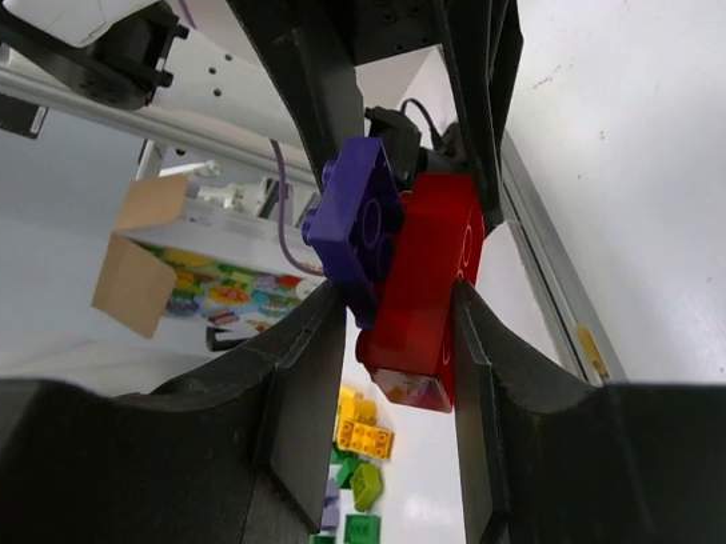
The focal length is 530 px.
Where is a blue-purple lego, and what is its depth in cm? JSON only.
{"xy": [351, 227], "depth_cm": 11.6}
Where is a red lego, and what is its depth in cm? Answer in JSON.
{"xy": [405, 354], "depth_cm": 13.0}
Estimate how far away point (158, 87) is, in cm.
43.4
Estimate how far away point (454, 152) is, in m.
0.656
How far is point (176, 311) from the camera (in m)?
0.890
